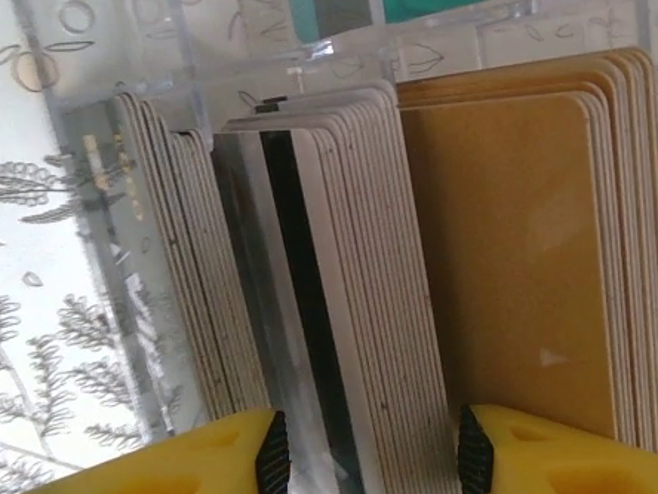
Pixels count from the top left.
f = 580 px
Q: Let me know whether point column 292, row 255 is farther from the camera than 4.2 centimeters. (yes/no)
A: Yes
Q: Let me know whether point column 563, row 347 is farther from the camera than 10 centimeters. (yes/no)
A: No
Q: Let me know whether point column 20, row 48 is farther from the camera than 6.5 centimeters. (yes/no)
A: Yes
Q: Let me know whether point column 3, row 447 is farther from the camera than 30 centimeters. (yes/no)
A: No
Q: Let me know whether point column 166, row 8 is farther from the camera than 30 centimeters. (yes/no)
A: No
Q: Let me know whether point column 105, row 389 is farther from the camera than 28 centimeters. (yes/no)
A: No
Q: From the camera, how far is point column 513, row 251 (cm)?
A: 7.9
